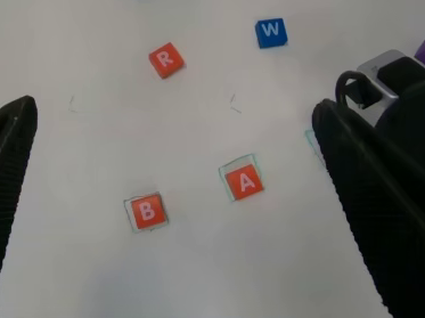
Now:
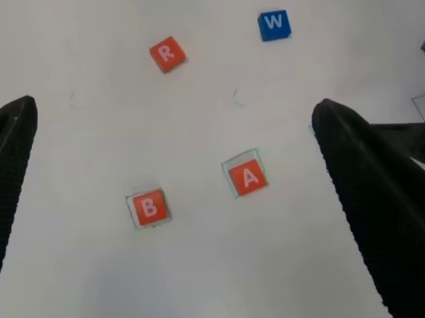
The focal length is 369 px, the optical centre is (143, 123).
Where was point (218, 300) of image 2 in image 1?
[214, 303]
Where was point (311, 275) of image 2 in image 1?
[306, 278]
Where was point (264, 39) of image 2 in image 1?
[261, 46]
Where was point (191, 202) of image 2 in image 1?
[189, 206]
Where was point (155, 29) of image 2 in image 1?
[153, 35]
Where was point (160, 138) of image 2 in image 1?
[158, 143]
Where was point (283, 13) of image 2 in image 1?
[279, 21]
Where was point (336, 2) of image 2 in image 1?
[331, 11]
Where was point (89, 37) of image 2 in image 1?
[89, 42]
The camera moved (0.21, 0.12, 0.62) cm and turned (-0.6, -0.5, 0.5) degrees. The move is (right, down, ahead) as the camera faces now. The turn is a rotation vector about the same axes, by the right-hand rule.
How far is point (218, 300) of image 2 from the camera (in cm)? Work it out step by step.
Match in image 1: (214, 303)
Lens distortion: small
Corrected for the turn = (214, 303) rotated by (0.6, 0.5, -0.5) degrees = (219, 298)
Shift in y = 298 - 300 = -2 px, too small to triangulate
Depth ~ 37.1 cm
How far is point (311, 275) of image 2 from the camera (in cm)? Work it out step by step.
Match in image 1: (306, 278)
Lens distortion: small
Corrected for the turn = (306, 278) rotated by (0.6, 0.5, -0.5) degrees = (310, 273)
Shift in y = 273 - 275 = -2 px, too small to triangulate
Depth ~ 37.4 cm
